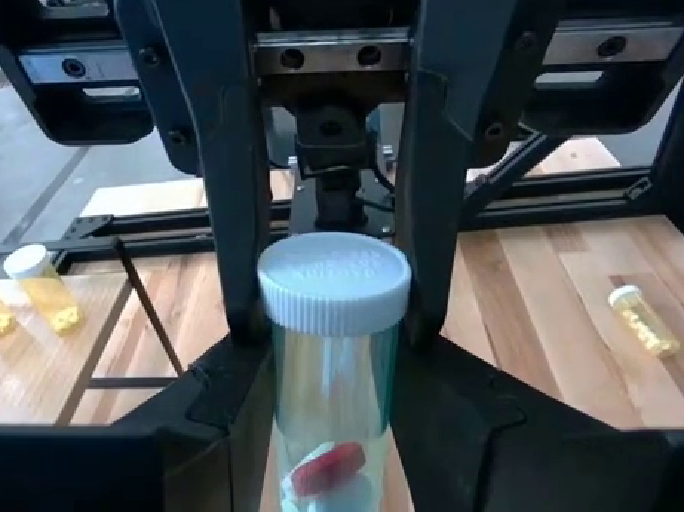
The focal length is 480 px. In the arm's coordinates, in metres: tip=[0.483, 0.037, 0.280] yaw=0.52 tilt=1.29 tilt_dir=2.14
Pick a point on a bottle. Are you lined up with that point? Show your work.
Bottle: at (330, 367)
Going straight down, the gripper lands at: (335, 332)
Offset right in the image ≈ -0.001 m
Offset up in the image ≈ -0.021 m
Image right, in the arm's axes = (cos(yaw), sin(yaw)) = (cos(0.52), sin(0.52)) = (0.868, 0.497)
Image up, in the arm's axes = (-sin(yaw), cos(yaw)) = (-0.497, 0.868)
Move = offset right × image right + offset up × image up = -0.001 × (0.868, 0.497) + (-0.021) × (-0.497, 0.868) = (0.010, -0.019) m
New position = tip + move = (0.483, 0.037) + (0.010, -0.019) = (0.493, 0.018) m
Distance to move = √(0.010² + (-0.019)²) = 0.021 m
Lined up (within 0.02 m)? 0.021 ≥ 0.02, so no
